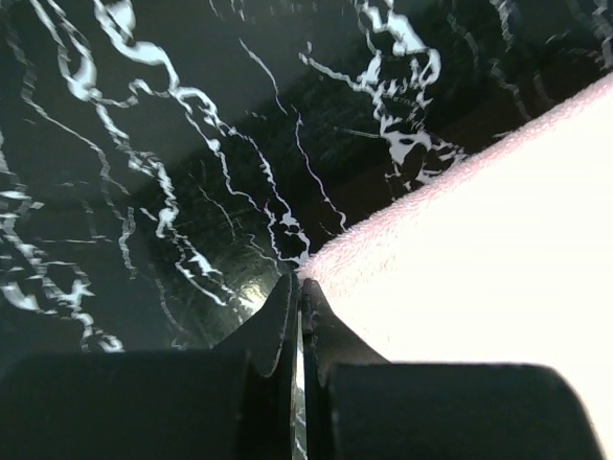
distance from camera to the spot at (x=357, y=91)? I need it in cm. roughly 26.6 cm
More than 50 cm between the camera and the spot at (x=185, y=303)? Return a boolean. false
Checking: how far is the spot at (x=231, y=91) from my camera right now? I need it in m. roughly 0.264 m
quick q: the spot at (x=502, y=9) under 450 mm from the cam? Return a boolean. true
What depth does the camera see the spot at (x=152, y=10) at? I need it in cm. roughly 25.8 cm
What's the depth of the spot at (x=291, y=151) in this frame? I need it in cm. roughly 27.0 cm
